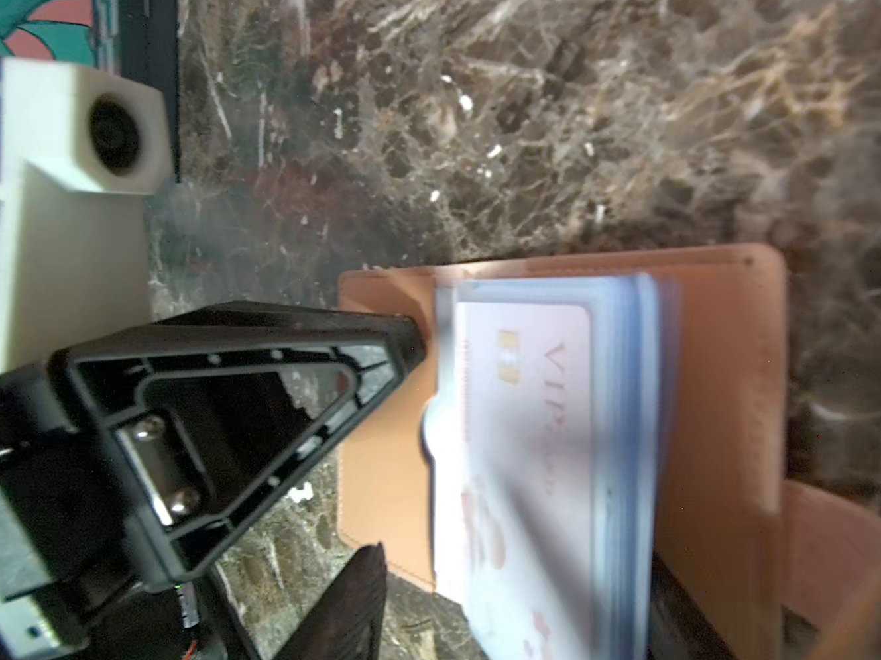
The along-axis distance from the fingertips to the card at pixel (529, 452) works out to 1 cm.
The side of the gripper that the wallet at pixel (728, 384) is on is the right.
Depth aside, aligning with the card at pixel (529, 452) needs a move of 1 cm right and 2 cm up.
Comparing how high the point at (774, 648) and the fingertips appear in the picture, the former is lower.
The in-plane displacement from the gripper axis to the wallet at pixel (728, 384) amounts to 4 cm right and 4 cm up.
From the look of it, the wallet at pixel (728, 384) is 9 cm from the camera.
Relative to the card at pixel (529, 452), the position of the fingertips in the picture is lower.
